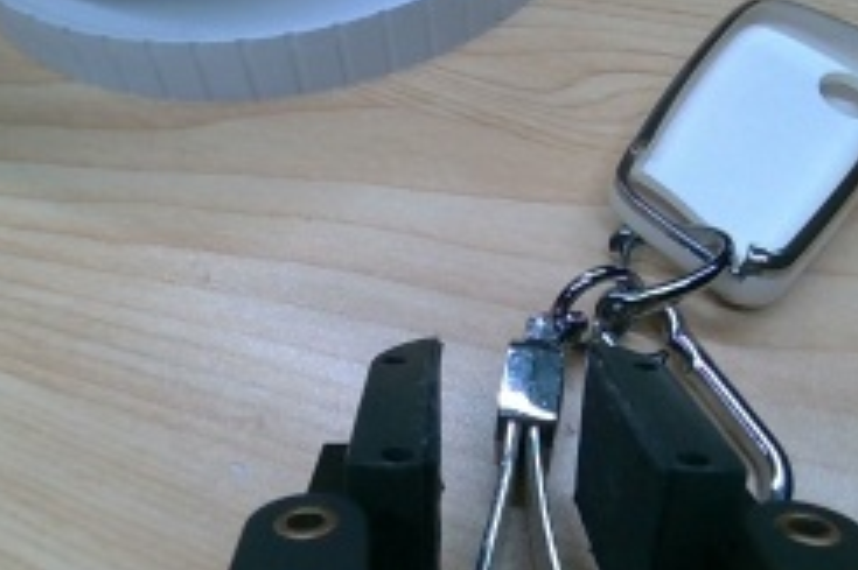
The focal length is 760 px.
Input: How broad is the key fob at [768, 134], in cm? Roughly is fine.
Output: 4 cm
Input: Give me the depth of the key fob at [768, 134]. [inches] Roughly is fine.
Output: 5 in
